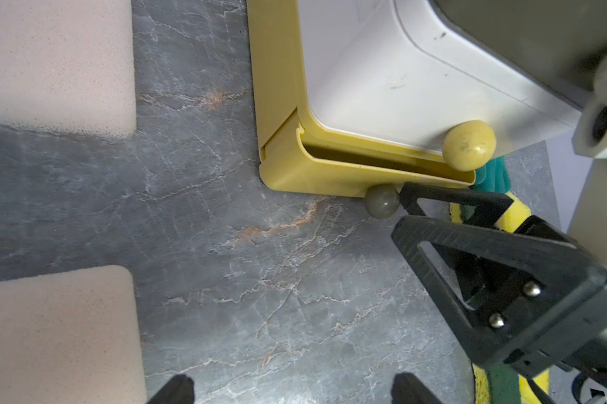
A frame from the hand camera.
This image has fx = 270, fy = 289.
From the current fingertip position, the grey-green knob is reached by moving 7.8 cm to the right, 1.6 cm up and 14.7 cm forward.
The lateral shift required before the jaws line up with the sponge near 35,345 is 11.6 cm to the left.
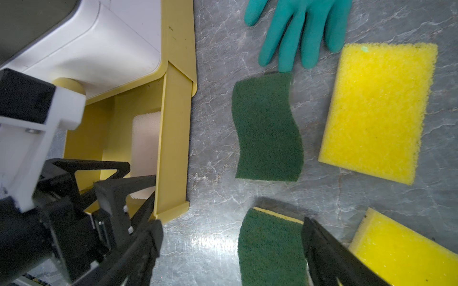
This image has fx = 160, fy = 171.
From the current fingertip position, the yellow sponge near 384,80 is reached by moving 14.1 cm to the right, 6.7 cm up and 9.3 cm forward.
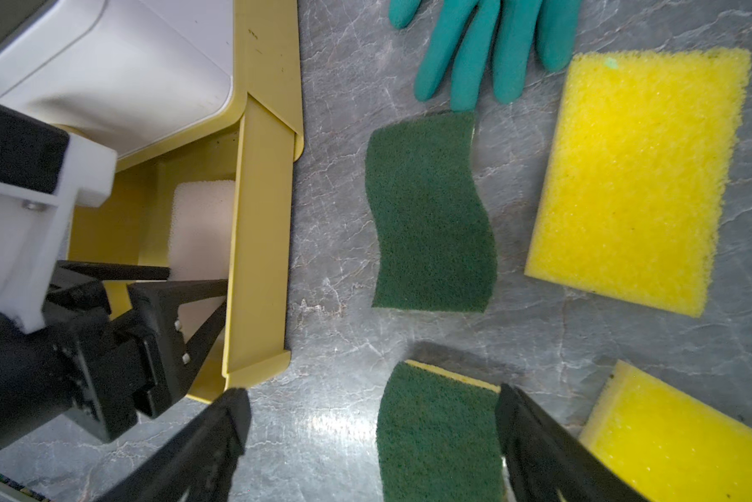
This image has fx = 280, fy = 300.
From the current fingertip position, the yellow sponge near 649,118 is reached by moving 13.7 cm to the right, 7.8 cm up and 8.9 cm forward.
